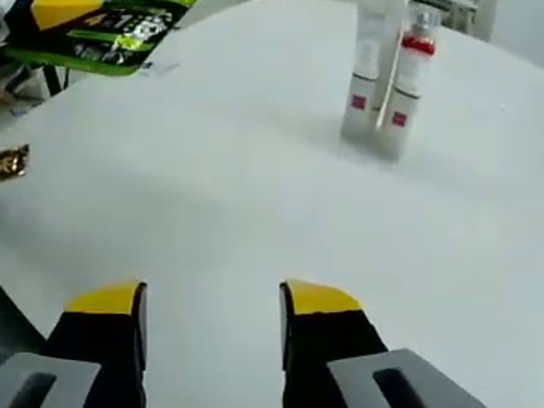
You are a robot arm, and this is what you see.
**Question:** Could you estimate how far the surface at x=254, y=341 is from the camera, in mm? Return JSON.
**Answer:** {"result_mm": 203}

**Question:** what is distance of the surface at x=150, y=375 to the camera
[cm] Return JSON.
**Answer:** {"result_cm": 17.6}

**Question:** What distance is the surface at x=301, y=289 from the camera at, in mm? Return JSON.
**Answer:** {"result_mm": 108}

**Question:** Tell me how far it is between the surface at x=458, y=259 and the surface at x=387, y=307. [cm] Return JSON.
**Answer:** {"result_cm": 9.1}

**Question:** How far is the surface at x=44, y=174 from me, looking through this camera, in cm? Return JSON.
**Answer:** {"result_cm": 28.5}

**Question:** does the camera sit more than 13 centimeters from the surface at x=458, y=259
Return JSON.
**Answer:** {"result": true}

